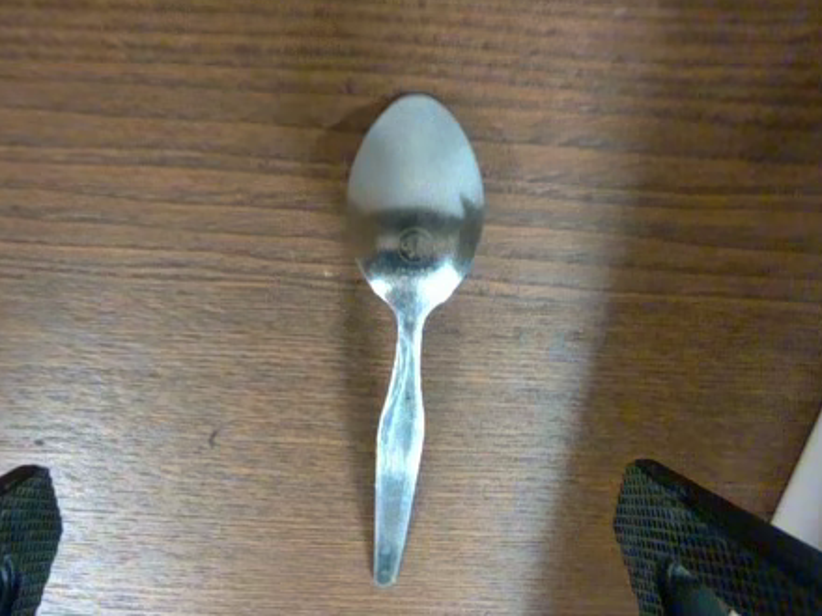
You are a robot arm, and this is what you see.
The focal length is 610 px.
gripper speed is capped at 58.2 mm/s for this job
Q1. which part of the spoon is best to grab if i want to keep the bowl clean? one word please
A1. handle

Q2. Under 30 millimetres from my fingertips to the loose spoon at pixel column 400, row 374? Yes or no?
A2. No.

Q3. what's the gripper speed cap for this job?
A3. 58.2 mm/s

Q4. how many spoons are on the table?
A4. just one

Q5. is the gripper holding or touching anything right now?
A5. no, the gripper is open and isn't holding anything.

